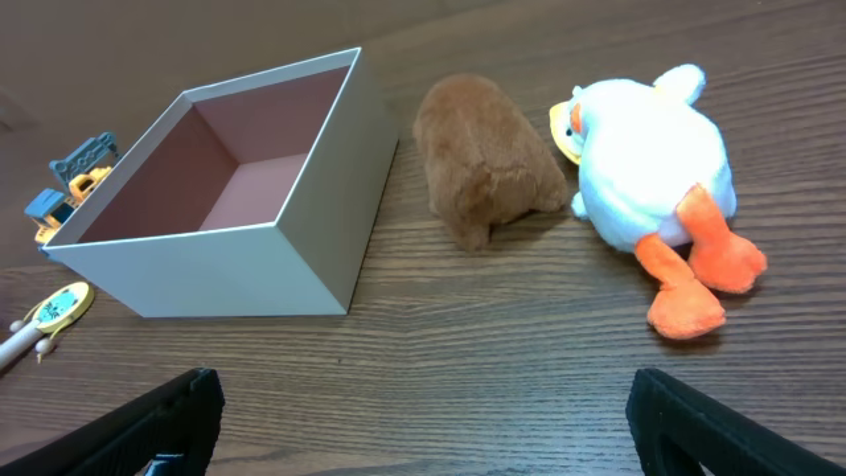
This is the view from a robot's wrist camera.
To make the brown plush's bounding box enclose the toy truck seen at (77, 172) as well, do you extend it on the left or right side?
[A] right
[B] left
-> [B] left
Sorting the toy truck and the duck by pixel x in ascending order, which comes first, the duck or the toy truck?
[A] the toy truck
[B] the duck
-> [A] the toy truck
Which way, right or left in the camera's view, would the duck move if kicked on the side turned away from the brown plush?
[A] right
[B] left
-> [B] left
